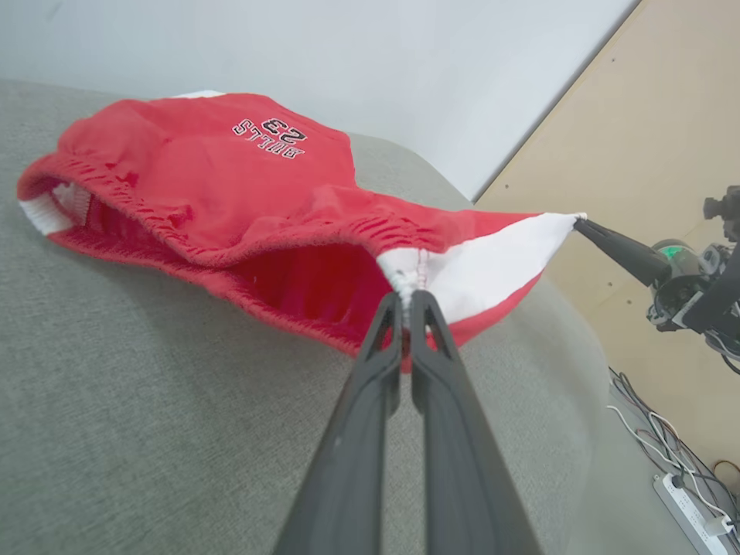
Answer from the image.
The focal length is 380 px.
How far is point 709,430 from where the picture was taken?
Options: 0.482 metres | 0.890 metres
0.890 metres
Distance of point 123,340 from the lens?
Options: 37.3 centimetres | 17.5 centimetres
17.5 centimetres
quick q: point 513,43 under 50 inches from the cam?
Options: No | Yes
Yes
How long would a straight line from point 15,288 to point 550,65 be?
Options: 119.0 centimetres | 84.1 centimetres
119.0 centimetres
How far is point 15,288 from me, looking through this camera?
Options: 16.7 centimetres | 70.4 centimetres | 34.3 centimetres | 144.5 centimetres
16.7 centimetres
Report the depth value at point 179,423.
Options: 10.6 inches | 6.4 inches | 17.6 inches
6.4 inches
